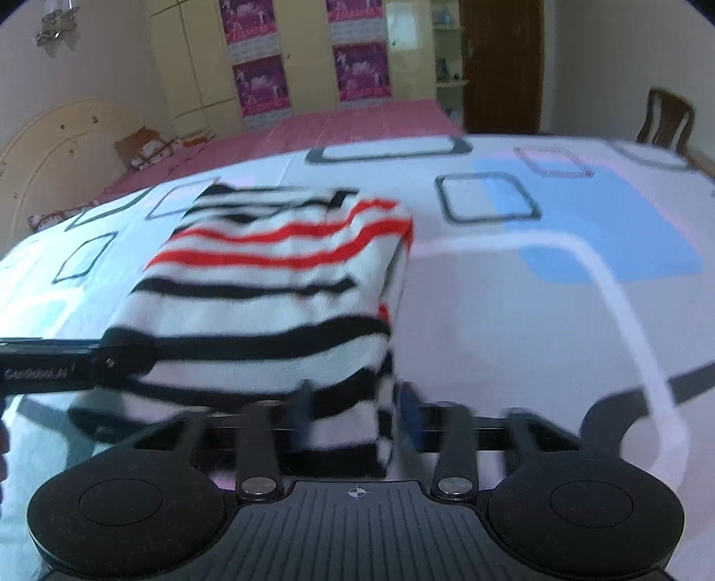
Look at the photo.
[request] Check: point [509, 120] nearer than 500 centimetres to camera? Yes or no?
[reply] Yes.
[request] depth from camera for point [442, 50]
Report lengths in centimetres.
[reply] 205.2 centimetres.
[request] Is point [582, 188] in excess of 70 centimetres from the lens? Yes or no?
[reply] No.
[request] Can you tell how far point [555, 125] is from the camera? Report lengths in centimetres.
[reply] 241.9 centimetres.
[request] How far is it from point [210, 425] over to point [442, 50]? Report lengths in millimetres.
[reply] 2998 millimetres.
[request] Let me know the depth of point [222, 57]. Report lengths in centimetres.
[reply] 175.2 centimetres.
